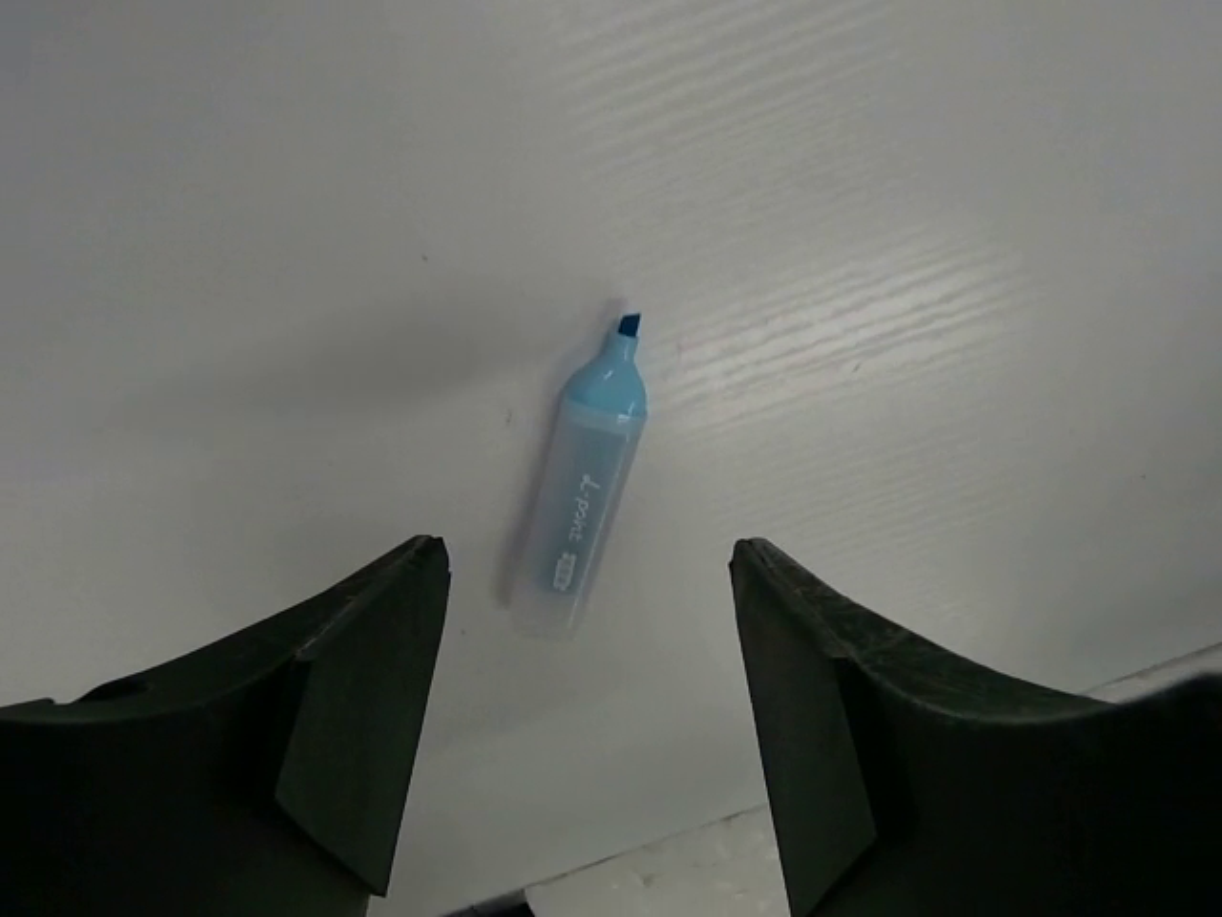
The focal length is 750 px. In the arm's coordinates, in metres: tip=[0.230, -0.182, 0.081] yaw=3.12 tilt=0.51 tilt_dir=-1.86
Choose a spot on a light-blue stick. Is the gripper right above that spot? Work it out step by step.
Light-blue stick: at (583, 490)
Spot straight below the gripper: (564, 449)
Error right in the image ≈ 0.005 m
Error up in the image ≈ -0.012 m
Image right, in the arm's axes = (cos(yaw), sin(yaw)) = (cos(3.12), sin(3.12)) = (-1.000, 0.022)
Image up, in the arm's axes = (-sin(yaw), cos(yaw)) = (-0.022, -1.000)
Move = error right * image right + error up * image up = 0.005 * (-1.000, 0.022) + (-0.012) * (-0.022, -1.000) = (-0.005, 0.012) m
Target = tip + move = (0.230, -0.182) + (-0.005, 0.012) = (0.225, -0.170) m
Distance to move = sqrt((-0.005)^2 + 0.012^2) = 0.013 m
Lined up (within 0.02 m)? 0.013 < 0.02, so yes
